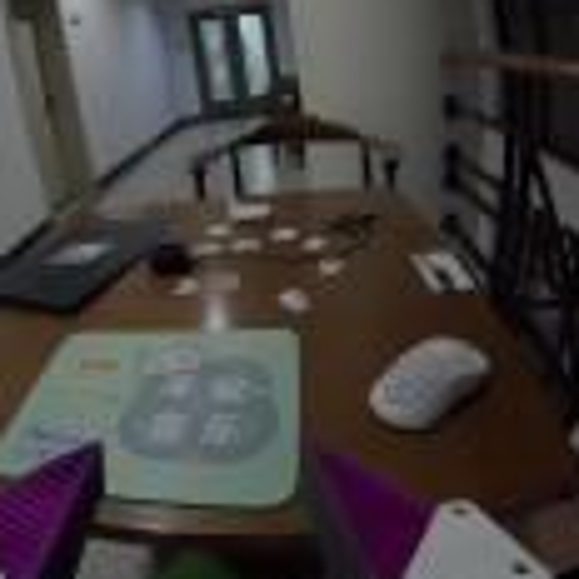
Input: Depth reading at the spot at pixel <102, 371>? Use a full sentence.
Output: The spot at pixel <102, 371> lies at roughly 406 millimetres from the camera.
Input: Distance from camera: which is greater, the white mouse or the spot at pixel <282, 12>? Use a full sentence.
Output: Of the white mouse and the spot at pixel <282, 12>, the camera is farther from the spot at pixel <282, 12>.
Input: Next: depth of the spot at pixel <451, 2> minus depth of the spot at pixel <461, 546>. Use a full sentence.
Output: Along the optical axis, the spot at pixel <451, 2> is offset behind the spot at pixel <461, 546> by 1248 millimetres.
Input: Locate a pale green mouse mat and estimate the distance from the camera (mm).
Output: <157, 416>, 352 millimetres
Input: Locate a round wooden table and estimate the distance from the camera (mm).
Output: The camera can't see the round wooden table from here.
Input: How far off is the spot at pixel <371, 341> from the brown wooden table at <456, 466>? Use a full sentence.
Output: Measured in 3D, the distance from the brown wooden table at <456, 466> to the spot at pixel <371, 341> is 171 millimetres.
